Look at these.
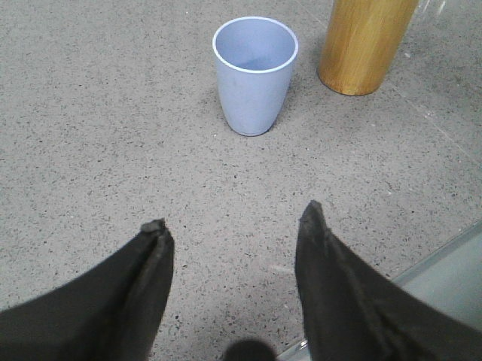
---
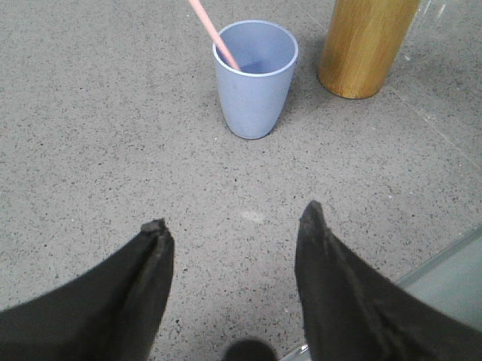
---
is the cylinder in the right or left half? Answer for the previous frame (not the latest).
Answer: right
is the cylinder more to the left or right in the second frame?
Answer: right
